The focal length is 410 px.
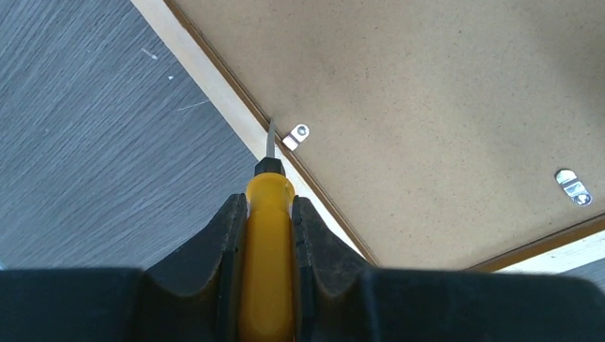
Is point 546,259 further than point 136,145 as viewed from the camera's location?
No

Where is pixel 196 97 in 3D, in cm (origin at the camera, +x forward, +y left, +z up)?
(23.1, 6.2, 4.3)

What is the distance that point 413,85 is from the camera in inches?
7.93

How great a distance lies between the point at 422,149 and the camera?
21.3 centimetres

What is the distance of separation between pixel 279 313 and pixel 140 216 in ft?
0.695

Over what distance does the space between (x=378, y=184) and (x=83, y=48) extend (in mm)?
189

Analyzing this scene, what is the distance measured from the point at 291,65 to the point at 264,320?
0.141 m

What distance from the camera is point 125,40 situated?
0.222 m

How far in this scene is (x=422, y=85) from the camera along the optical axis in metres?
0.201

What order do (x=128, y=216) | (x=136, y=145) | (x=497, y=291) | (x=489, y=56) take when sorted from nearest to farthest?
(x=497, y=291), (x=489, y=56), (x=136, y=145), (x=128, y=216)

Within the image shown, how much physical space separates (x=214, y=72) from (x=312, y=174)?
0.077 metres

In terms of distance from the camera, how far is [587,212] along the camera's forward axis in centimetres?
21.1

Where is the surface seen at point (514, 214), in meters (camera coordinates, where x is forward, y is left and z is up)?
(0.220, -0.110, -0.022)

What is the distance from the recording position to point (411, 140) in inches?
8.35

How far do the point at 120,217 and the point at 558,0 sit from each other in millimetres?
282

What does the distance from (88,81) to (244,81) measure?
105mm

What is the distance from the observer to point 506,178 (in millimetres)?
214

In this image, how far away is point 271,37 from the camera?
0.652 feet

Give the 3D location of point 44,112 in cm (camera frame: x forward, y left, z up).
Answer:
(25.4, 17.1, 3.8)

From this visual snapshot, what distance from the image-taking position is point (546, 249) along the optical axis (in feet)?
0.704

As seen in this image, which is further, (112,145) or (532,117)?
(112,145)

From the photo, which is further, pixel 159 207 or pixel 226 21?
pixel 159 207

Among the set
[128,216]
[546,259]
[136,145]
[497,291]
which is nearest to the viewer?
[497,291]
